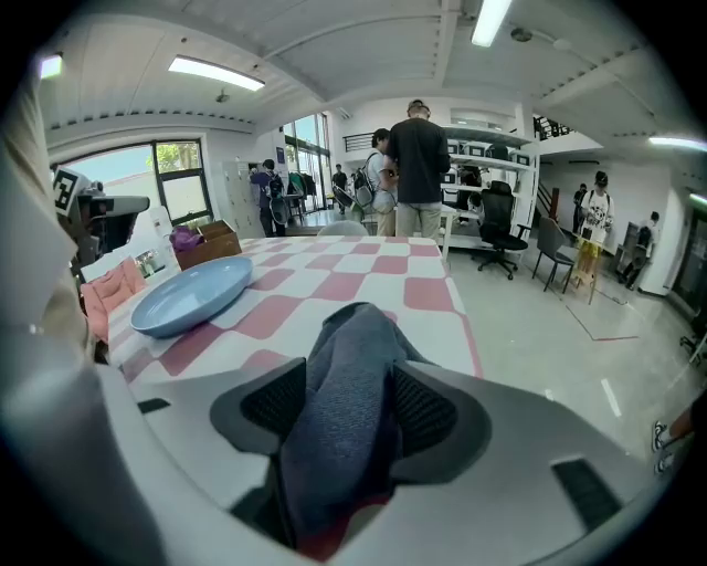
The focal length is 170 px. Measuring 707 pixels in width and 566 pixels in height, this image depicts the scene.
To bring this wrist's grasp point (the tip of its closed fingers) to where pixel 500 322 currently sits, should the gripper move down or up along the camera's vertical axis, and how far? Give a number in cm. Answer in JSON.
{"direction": "down", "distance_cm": 31.5}

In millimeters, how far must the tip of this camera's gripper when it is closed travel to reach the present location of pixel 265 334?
114

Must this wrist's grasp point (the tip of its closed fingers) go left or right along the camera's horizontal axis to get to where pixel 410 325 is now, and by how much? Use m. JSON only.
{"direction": "right", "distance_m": 0.072}

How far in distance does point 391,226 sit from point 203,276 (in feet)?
5.872

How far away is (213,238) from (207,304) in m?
0.405

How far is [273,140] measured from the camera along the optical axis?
3.418m

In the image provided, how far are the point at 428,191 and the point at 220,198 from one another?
342.5cm

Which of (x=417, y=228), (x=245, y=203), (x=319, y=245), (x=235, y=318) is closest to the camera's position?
(x=235, y=318)

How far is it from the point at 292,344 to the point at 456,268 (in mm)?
2346

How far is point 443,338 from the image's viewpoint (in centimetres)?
15.0

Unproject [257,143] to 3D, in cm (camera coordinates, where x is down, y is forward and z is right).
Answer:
(-324.6, 303.2, -220.7)

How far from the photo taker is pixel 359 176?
1.572 metres

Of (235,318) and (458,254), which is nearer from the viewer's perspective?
(235,318)

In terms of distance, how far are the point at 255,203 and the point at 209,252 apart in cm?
331.0

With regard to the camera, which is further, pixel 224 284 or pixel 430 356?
pixel 224 284

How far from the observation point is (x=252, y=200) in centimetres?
288.5

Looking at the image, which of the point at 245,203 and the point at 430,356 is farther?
the point at 245,203

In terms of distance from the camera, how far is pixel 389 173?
140.4 centimetres

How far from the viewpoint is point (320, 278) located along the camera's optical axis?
0.288 metres

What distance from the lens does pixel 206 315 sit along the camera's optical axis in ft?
0.598

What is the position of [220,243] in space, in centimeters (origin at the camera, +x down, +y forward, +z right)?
(-10.7, 42.8, -39.5)

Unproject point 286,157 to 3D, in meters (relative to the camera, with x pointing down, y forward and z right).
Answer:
(-3.465, 3.987, -1.815)

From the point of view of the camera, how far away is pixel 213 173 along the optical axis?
2263 millimetres

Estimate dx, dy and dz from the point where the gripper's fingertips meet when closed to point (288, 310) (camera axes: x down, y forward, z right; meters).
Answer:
(-0.011, 0.107, -0.075)

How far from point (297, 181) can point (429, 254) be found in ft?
16.923

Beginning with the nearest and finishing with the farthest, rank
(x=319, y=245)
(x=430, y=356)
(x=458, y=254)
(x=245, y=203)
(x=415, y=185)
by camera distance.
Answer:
(x=430, y=356) → (x=319, y=245) → (x=415, y=185) → (x=458, y=254) → (x=245, y=203)

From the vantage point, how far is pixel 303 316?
19.9cm
